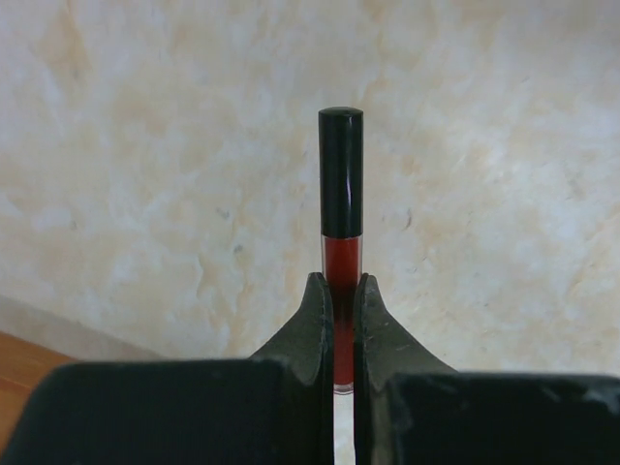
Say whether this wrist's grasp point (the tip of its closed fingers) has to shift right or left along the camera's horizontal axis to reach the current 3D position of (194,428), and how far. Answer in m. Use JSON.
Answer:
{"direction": "left", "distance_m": 0.022}

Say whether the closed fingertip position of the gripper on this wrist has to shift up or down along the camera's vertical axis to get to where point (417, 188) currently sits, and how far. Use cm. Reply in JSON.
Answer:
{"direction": "up", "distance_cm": 5.0}

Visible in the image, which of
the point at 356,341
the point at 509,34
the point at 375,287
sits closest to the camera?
the point at 356,341

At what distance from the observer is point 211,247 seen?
11.33 inches

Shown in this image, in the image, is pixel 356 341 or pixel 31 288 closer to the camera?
pixel 356 341

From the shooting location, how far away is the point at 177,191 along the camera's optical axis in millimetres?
289

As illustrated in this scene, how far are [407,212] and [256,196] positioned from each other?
0.340 feet

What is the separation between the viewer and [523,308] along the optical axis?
282 mm

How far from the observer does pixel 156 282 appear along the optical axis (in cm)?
28.8

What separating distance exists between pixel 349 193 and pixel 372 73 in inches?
7.55

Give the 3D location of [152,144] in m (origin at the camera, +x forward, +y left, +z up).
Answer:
(0.290, 0.105, 0.059)

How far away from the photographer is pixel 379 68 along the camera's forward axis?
0.286 metres

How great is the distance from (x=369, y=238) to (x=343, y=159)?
169 millimetres

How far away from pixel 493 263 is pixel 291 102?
0.179m

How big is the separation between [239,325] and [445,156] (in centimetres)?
18.3

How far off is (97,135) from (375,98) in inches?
7.42

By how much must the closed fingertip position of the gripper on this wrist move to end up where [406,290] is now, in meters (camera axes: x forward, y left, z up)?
(0.136, -0.053, -0.020)

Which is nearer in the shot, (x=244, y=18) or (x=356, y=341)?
(x=356, y=341)

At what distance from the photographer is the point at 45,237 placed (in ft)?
0.953

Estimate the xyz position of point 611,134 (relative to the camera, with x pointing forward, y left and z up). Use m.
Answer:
(0.282, -0.218, 0.071)

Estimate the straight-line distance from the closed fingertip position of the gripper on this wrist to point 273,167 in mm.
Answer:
157

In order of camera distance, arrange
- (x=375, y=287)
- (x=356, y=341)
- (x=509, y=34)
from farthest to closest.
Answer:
(x=509, y=34)
(x=375, y=287)
(x=356, y=341)

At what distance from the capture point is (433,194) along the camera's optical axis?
0.934 ft

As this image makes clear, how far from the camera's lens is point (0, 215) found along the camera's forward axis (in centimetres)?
29.1

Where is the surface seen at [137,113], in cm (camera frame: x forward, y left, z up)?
(29.0, 11.5, 7.9)

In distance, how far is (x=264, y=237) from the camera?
287mm
